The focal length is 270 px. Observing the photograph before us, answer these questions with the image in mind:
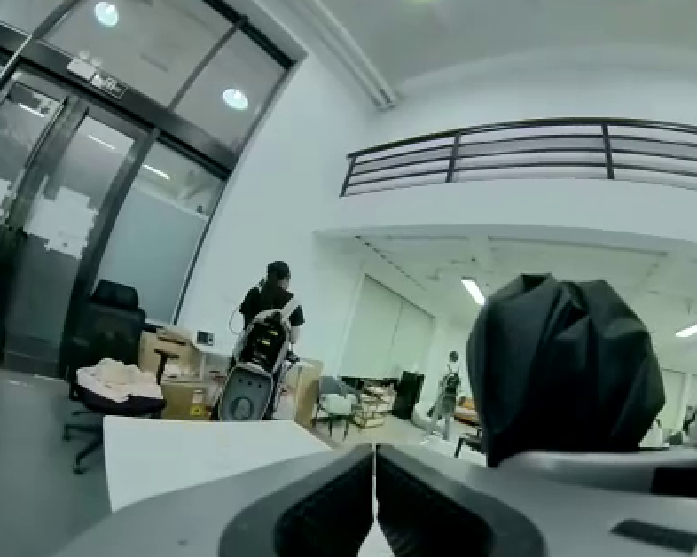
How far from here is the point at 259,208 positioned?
292.7 centimetres

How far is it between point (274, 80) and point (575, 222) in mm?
3830

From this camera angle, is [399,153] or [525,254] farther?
[399,153]

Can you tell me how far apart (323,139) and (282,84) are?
2.998 ft

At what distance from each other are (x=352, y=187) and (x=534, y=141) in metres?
2.238

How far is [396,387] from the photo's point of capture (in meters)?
5.310

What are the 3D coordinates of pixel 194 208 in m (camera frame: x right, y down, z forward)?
(-1.663, -0.785, 2.725)

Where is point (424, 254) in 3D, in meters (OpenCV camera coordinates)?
(1.082, -0.358, 3.733)

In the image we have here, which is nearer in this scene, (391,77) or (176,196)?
(176,196)

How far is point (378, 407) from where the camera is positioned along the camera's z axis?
14.770ft

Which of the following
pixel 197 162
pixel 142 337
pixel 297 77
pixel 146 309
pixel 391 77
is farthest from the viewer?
pixel 391 77

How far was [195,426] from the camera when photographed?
0.729 m

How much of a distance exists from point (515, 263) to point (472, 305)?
8.060ft

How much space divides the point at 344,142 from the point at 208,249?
2401 millimetres

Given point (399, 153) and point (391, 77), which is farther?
point (391, 77)

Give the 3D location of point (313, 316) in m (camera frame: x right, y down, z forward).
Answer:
(-0.481, 0.506, 3.559)

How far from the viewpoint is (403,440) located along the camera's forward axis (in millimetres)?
3585

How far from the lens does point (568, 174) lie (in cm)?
185.0

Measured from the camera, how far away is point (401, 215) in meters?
2.632

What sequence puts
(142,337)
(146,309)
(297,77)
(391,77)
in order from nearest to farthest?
(142,337) → (146,309) → (297,77) → (391,77)

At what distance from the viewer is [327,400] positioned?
11.108ft

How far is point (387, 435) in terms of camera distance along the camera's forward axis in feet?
12.109

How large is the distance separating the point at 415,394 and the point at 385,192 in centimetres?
415.1
